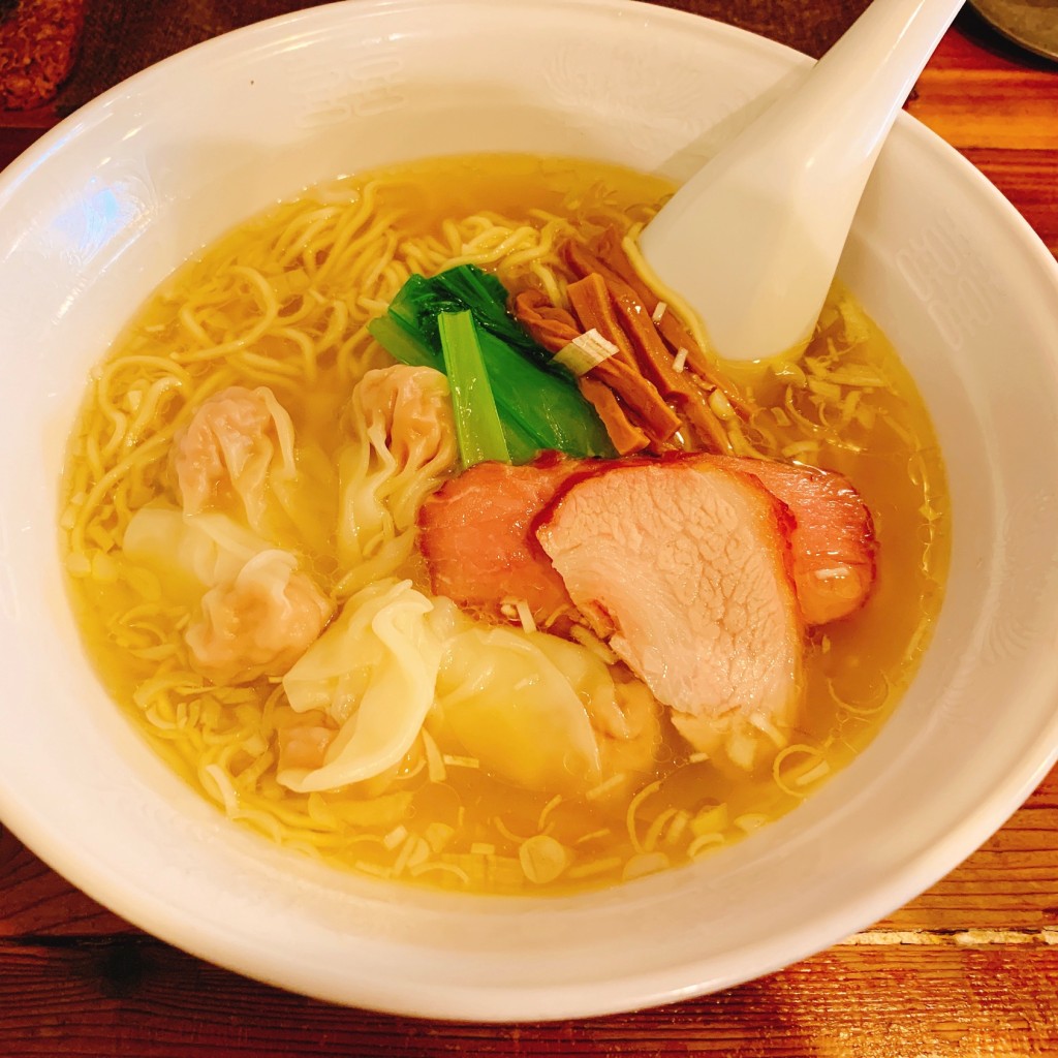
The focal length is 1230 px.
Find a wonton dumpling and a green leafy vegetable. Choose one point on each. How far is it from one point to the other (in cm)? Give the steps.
Wonton dumpling: at (391, 466), depth ≈ 22.2 cm
Green leafy vegetable: at (501, 360), depth ≈ 23.5 cm
Offset across the image ≈ 2.9 cm
Depth offset = 23.5 − 22.2 = 1.3 cm
Total distance = √(offset across the image² + depth offset²) = √(2.9² + 1.3²) = 3.2 cm
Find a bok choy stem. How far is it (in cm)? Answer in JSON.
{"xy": [471, 392], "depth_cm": 23.0}
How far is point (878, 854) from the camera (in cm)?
17.5
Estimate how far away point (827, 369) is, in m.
0.241
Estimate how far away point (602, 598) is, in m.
0.209
